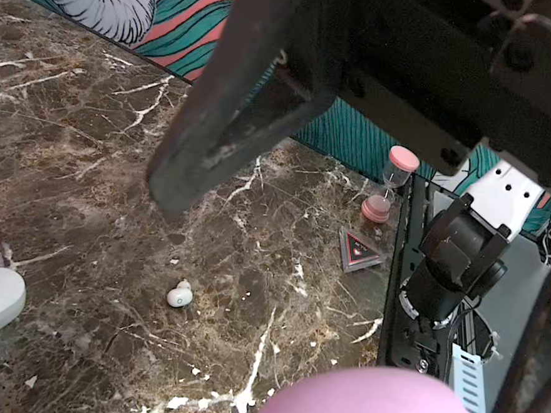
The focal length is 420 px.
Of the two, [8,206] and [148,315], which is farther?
[8,206]

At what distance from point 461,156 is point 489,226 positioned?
306mm

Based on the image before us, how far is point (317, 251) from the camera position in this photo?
1.712 ft

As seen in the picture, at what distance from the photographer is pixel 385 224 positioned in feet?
1.98

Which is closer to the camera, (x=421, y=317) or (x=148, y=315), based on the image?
(x=148, y=315)

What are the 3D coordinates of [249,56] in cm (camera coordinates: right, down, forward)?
(-0.5, -3.1, 9.8)

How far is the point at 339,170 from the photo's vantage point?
2.192 ft

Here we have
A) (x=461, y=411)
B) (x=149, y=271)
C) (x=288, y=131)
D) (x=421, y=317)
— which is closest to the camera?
(x=461, y=411)

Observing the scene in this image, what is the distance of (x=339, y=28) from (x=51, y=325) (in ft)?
1.12

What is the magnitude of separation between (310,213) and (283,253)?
8.8 cm

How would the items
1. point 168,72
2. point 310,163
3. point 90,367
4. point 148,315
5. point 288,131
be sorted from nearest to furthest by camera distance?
point 288,131
point 90,367
point 148,315
point 310,163
point 168,72

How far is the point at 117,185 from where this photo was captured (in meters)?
0.51

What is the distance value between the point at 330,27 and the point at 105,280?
13.95 inches

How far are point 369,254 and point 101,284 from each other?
0.998ft

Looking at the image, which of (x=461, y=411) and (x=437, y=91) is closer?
(x=461, y=411)

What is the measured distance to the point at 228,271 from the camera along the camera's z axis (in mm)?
462

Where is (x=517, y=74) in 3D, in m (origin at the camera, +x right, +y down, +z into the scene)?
(0.057, -0.030, 0.092)

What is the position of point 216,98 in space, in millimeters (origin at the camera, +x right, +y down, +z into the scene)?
(-12, -22, 99)

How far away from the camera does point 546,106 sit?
0.09 metres

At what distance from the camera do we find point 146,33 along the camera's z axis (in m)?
0.80

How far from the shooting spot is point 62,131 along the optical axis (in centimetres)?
54.2

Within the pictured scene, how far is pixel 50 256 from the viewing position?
41.9 cm

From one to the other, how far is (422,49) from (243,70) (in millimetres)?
57
